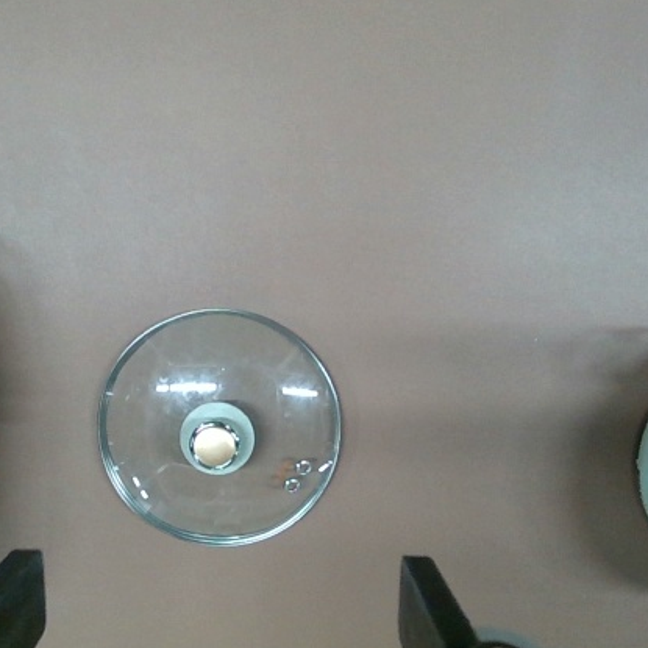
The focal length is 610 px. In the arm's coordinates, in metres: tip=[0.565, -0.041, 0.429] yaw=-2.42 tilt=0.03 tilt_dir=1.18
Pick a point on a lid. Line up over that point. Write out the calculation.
Lid: pixel (219, 406)
Spot straight below the gripper: (262, 378)
Gap right in the image ≈ -0.040 m
Gap up in the image ≈ -0.023 m
Image right, in the arm's axes = (cos(yaw), sin(yaw)) = (cos(-2.42), sin(-2.42)) = (-0.751, -0.661)
Image up, in the arm's axes = (-sin(yaw), cos(yaw)) = (0.661, -0.751)
Move = gap right × image right + gap up × image up = -0.040 × (-0.751, -0.661) + (-0.023) × (0.661, -0.751) = (0.015, 0.044) m
Goal = tip + move = (0.565, -0.041) + (0.015, 0.044) = (0.580, 0.003) m
Distance to move = √(0.015² + 0.044²) = 0.046 m
Lined up already (within 0.02 m)? 0.046 ≥ 0.02, so no
